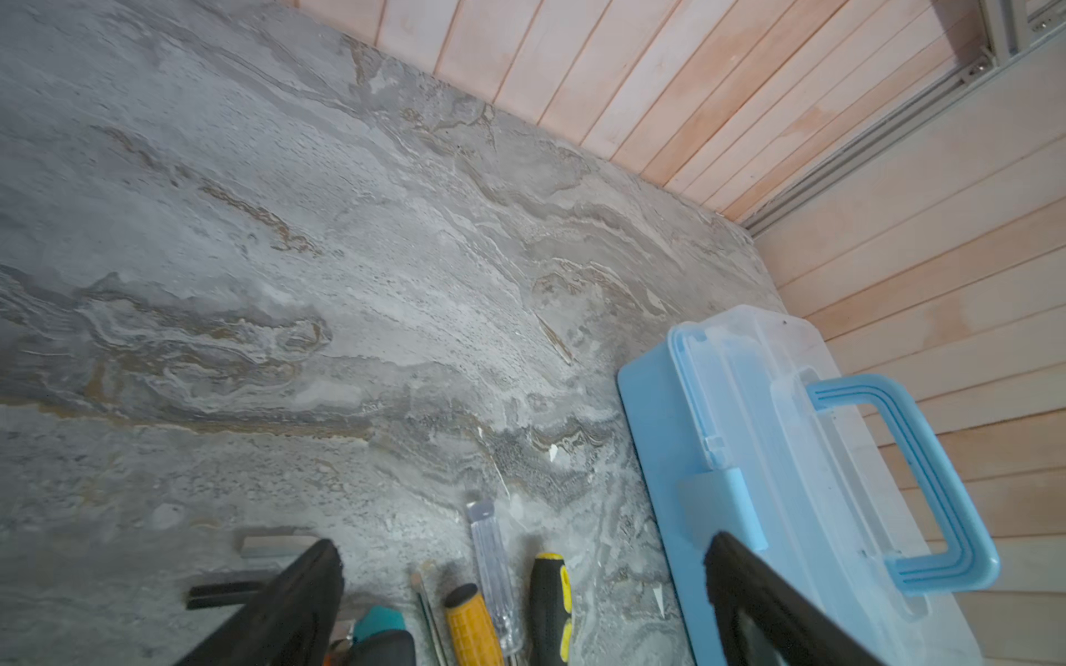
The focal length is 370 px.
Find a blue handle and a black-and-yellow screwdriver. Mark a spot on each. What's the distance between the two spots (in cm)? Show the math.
Blue handle: at (964, 567), depth: about 21.1 cm
Black-and-yellow screwdriver: at (549, 581), depth: about 22.4 cm
Gap in the image plane: about 23.4 cm
Depth gap = 22.4 - 21.1 = 1.3 cm
Distance = sqrt(gap in the image plane^2 + depth gap^2) = sqrt(23.4^2 + 1.3^2) = 23.4 cm
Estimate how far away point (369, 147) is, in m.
0.31
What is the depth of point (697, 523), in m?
0.28
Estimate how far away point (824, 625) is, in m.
0.06
